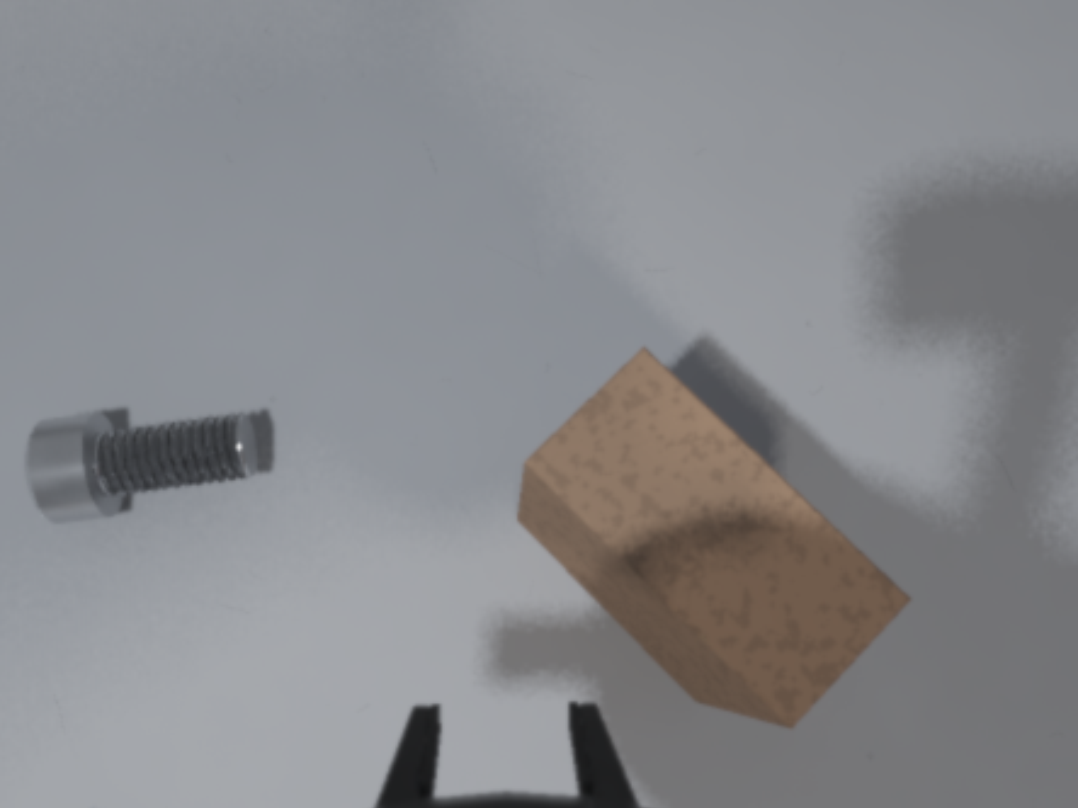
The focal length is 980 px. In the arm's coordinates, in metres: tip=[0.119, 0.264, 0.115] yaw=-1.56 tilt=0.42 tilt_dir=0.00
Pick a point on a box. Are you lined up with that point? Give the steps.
Box: at (702, 549)
Going straight down, the gripper lands at: (502, 683)
Gap right in the picture ≈ 0.040 m
Gap up in the picture ≈ 0.029 m
Picture right, in the arm's axes = (cos(yaw), sin(yaw)) = (cos(-1.56), sin(-1.56)) = (0.011, -1.000)
Picture up, in the arm's axes = (-sin(yaw), cos(yaw)) = (1.000, 0.011)
Move = gap right · picture right + gap up · picture up = 0.040 · (0.011, -1.000) + 0.029 · (1.000, 0.011) = (0.029, -0.040) m
New position = tip + move = (0.119, 0.264) + (0.029, -0.040) = (0.148, 0.224) m
Length of the move = √(0.029² + (-0.040)²) = 0.049 m
Lined up (within 0.02 m)? 0.049 ≥ 0.02, so no
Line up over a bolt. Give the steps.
Bolt: at (115, 464)
Going straight down, the gripper lands at: (502, 683)
Gap right in the picture ≈ -0.108 m
Gap up in the picture ≈ 0.062 m
Picture right, in the arm's axes = (cos(yaw), sin(yaw)) = (cos(-1.56), sin(-1.56)) = (0.011, -1.000)
Picture up, in the arm's axes = (-sin(yaw), cos(yaw)) = (1.000, 0.011)
Move = gap right · picture right + gap up · picture up = -0.108 · (0.011, -1.000) + 0.062 · (1.000, 0.011) = (0.061, 0.109) m
New position = tip + move = (0.119, 0.264) + (0.061, 0.109) = (0.180, 0.373) m
Length of the move = √(0.061² + 0.109²) = 0.125 m
Lined up already (within 0.02 m)? 0.125 ≥ 0.02, so no
